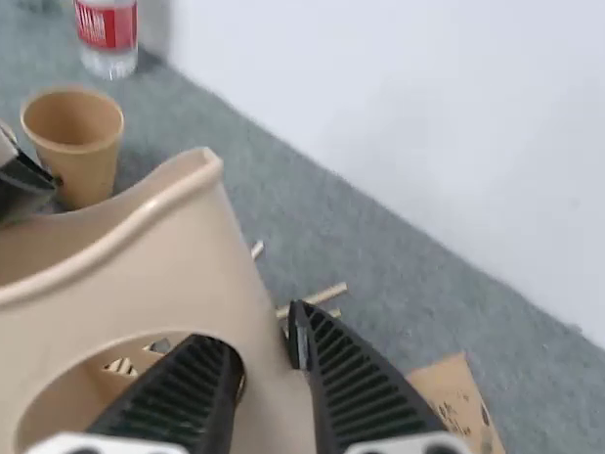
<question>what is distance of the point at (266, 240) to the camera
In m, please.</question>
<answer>Roughly 0.457 meters from the viewpoint.</answer>
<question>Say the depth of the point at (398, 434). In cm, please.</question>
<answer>The camera is 8.1 centimeters from the point at (398, 434).</answer>
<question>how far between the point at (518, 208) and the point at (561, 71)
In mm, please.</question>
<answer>Just about 144 millimeters.</answer>
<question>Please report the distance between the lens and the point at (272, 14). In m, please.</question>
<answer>0.482 meters, roughly.</answer>
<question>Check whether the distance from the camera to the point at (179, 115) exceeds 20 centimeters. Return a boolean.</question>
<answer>True</answer>
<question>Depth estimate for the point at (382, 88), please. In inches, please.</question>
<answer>The camera is 18.3 inches from the point at (382, 88).</answer>
